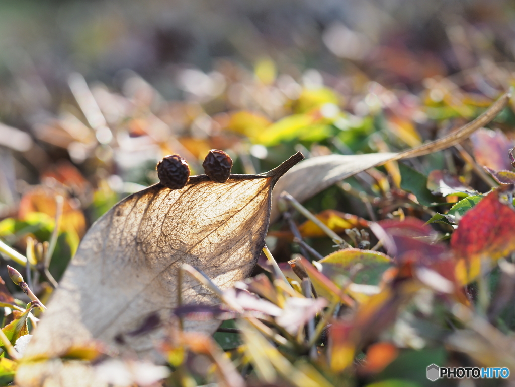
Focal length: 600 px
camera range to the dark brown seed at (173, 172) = 10.3 centimeters
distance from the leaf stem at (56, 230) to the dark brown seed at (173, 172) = 5.1 centimeters
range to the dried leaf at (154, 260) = 11.1 centimeters
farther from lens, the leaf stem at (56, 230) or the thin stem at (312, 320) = The leaf stem
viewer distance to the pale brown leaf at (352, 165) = 13.1 centimeters
